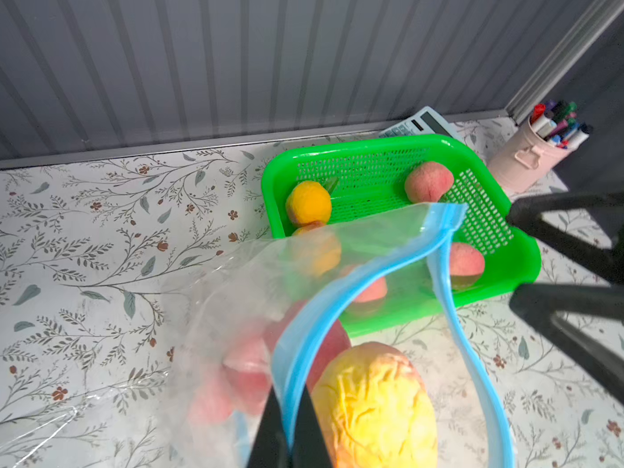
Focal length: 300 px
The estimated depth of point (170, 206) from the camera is 47.8 cm.
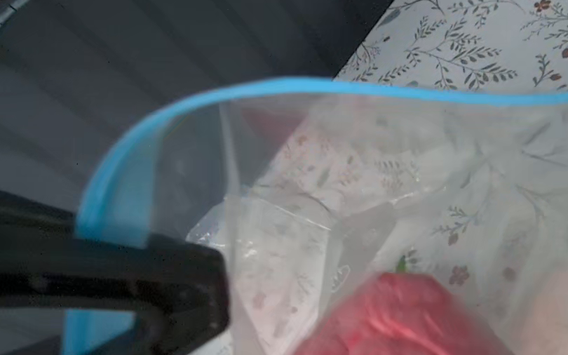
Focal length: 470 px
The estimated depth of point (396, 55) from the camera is 52.3 cm.
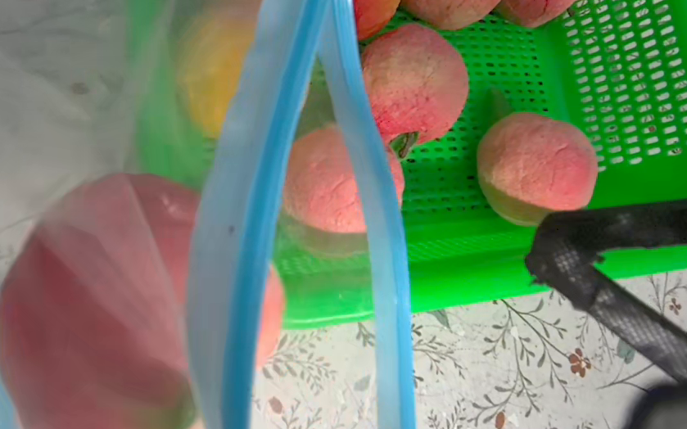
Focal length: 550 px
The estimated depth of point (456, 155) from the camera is 40.1 cm.
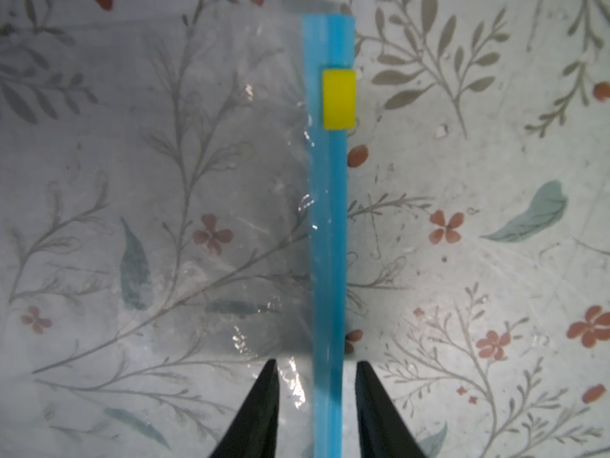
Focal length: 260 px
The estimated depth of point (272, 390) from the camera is 8.5 cm.
